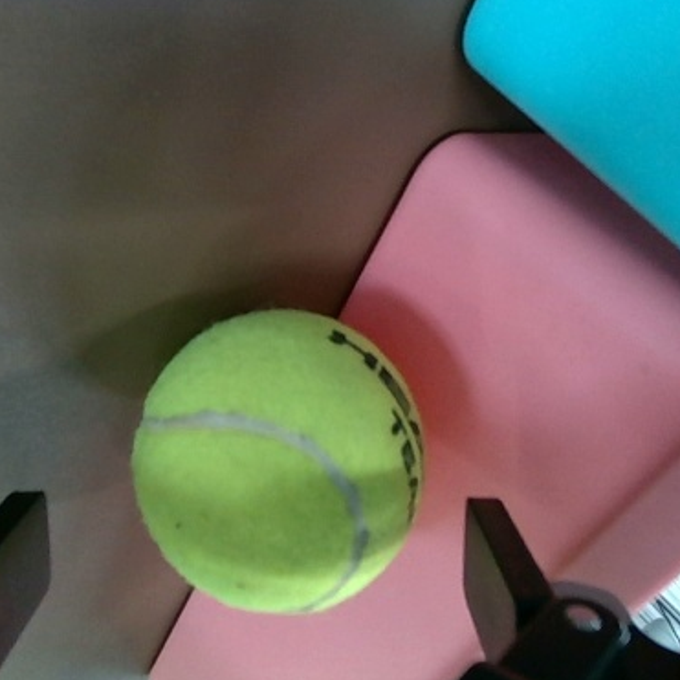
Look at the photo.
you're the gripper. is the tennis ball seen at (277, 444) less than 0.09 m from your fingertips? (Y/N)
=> Y.
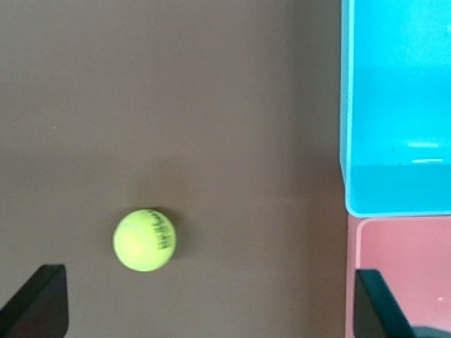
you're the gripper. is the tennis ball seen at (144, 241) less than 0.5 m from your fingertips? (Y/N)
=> Y.
